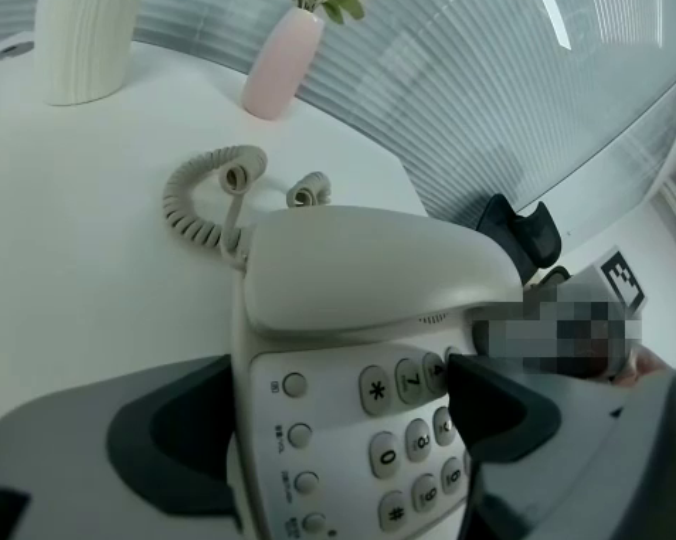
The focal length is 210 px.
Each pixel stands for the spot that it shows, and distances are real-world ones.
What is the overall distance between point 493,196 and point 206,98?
0.845 meters

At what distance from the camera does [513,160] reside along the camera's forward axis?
0.529 m

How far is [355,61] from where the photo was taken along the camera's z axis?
274mm

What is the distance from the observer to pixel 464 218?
793 mm

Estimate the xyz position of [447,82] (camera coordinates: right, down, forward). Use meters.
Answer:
(0.220, -0.386, 0.317)

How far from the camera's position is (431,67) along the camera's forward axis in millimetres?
289

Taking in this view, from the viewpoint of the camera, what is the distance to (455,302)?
0.098 metres

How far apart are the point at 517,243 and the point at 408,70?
78.0 centimetres

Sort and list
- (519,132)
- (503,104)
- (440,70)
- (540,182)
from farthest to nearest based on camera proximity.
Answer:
1. (540,182)
2. (519,132)
3. (503,104)
4. (440,70)

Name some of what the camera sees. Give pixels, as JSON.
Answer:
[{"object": "handset", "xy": [377, 275]}, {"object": "keypad", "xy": [413, 445]}]

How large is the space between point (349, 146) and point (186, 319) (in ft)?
1.025

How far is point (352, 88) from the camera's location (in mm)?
319

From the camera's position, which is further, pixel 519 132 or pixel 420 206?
pixel 519 132

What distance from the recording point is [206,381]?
75 millimetres

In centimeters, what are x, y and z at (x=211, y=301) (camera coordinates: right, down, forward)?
(-7.0, 1.8, 11.1)

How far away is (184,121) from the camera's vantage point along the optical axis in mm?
148

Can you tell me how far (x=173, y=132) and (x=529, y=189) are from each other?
1.112 metres

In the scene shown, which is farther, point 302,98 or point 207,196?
point 302,98
